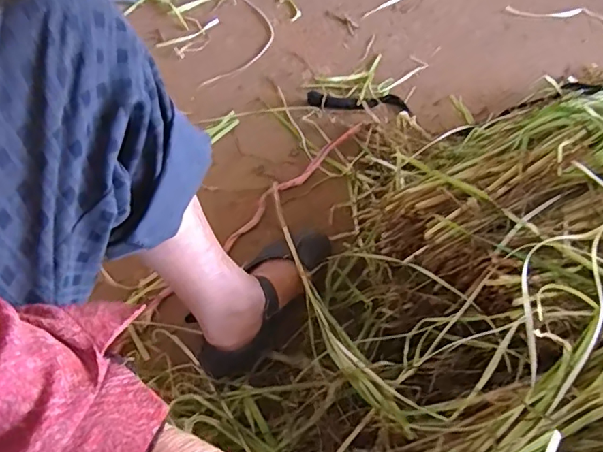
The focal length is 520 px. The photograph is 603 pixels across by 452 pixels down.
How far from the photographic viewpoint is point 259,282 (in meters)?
0.609

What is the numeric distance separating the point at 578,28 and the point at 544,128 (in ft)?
1.792

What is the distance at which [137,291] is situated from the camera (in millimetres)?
676

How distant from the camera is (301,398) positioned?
58.1 centimetres

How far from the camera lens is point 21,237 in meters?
0.334

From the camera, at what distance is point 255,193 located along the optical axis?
0.768 m

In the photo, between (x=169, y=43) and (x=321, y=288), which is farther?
(x=169, y=43)

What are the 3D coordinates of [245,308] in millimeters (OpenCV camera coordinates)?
(-61, 90, 572)

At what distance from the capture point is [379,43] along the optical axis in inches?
37.41

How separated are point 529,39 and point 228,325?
0.795 meters

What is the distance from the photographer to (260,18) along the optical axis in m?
0.964

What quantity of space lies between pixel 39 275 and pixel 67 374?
8.5cm

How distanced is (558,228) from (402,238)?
0.165m

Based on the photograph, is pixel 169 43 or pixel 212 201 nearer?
pixel 212 201

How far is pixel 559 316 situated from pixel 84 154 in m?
0.427

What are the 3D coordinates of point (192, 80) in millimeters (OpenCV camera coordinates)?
(-182, -243, 875)

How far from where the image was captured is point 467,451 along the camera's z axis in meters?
0.465

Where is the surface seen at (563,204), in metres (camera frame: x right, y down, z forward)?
(0.274, -0.022, 0.545)

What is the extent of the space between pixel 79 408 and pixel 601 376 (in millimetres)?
407

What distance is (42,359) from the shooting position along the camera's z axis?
0.277 meters

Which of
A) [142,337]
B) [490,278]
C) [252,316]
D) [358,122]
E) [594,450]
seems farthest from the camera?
[358,122]

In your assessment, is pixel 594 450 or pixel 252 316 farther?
pixel 252 316

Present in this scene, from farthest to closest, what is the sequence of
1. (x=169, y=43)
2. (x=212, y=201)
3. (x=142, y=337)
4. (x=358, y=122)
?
(x=169, y=43) > (x=358, y=122) > (x=212, y=201) > (x=142, y=337)
